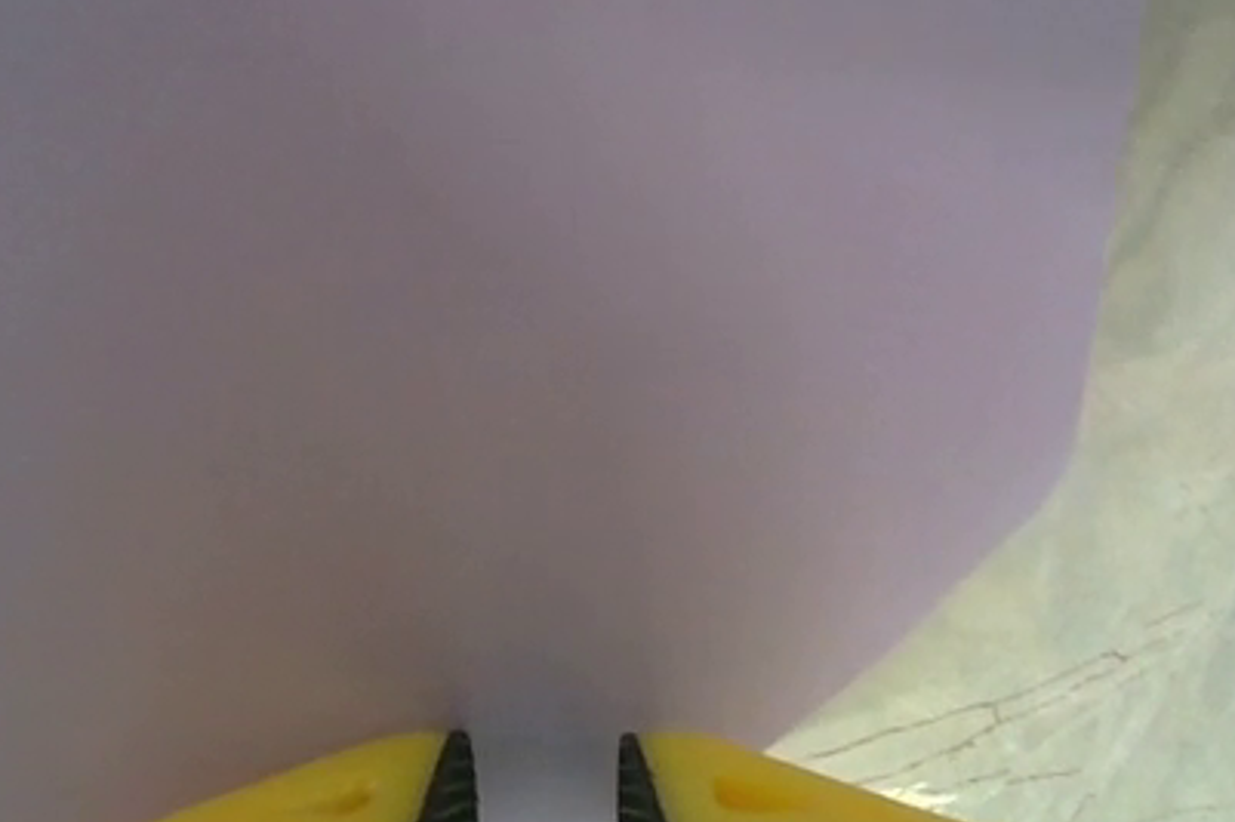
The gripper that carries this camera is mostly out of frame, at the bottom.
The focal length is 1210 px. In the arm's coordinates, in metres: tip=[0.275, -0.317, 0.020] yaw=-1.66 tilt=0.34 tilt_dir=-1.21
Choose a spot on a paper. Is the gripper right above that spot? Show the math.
Paper: at (340, 170)
Spot straight below the gripper: (534, 779)
Gap right in the picture: about -0.012 m
Gap up in the picture: about 0.048 m
Picture right, in the arm's axes = (cos(yaw), sin(yaw)) = (cos(-1.66), sin(-1.66)) = (-0.089, -0.996)
Picture up, in the arm's axes = (-sin(yaw), cos(yaw)) = (0.996, -0.089)
Move = gap right * picture right + gap up * picture up = -0.012 * (-0.089, -0.996) + 0.048 * (0.996, -0.089) = (0.049, 0.008) m
Goal = tip + move = (0.275, -0.317) + (0.049, 0.008) = (0.324, -0.309) m
Distance to move = sqrt(0.049^2 + 0.008^2) = 0.050 m
Lined up (within 0.02 m)? 0.050 >= 0.02, so no
